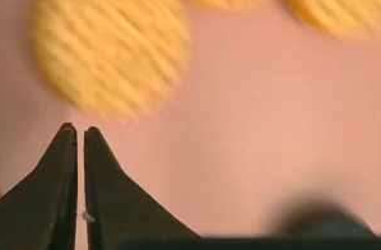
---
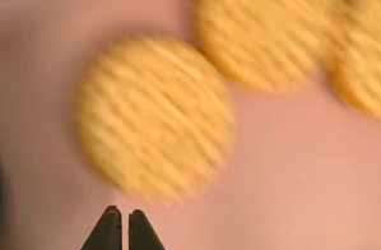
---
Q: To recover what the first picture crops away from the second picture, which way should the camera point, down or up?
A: up
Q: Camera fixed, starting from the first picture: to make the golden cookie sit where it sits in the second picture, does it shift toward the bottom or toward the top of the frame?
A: toward the bottom
